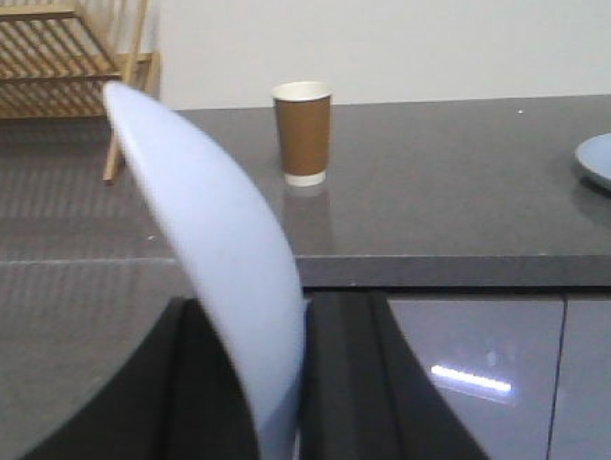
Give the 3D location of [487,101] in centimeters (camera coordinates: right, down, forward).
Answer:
(34.3, -24.3, 129.6)

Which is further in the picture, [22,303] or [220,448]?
[22,303]

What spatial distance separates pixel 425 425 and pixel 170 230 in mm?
41

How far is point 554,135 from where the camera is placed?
3.655 feet

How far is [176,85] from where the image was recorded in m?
1.336

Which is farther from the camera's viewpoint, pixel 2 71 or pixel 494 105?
pixel 494 105

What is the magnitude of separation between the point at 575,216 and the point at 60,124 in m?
0.925

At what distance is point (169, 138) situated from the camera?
0.326ft

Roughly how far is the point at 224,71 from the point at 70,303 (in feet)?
2.288

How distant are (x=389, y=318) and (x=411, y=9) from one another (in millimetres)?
1220

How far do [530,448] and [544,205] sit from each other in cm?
30.4

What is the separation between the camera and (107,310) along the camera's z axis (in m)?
0.727

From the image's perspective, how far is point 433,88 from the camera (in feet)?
4.295

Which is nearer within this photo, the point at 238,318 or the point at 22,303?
the point at 238,318

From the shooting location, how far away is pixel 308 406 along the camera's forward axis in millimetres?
90

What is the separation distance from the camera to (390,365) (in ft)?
0.326

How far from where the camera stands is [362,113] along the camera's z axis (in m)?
1.261

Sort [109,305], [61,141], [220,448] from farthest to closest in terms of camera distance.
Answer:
[61,141] → [109,305] → [220,448]

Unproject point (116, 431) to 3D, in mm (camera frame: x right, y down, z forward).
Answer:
(-21, 22, 79)

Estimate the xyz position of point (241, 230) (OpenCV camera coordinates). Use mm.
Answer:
(-9, 0, 102)

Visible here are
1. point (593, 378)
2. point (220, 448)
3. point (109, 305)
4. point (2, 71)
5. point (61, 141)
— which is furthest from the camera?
point (61, 141)

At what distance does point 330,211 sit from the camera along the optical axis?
90.2 centimetres

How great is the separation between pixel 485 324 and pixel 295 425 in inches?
29.97
